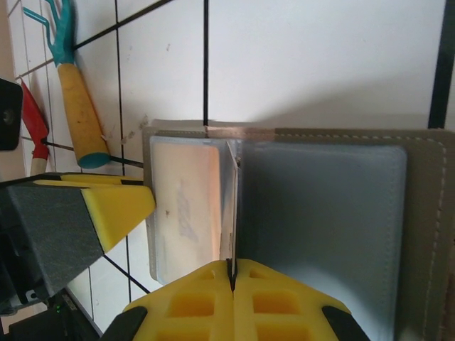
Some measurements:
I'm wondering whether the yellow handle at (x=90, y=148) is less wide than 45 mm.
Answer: Yes
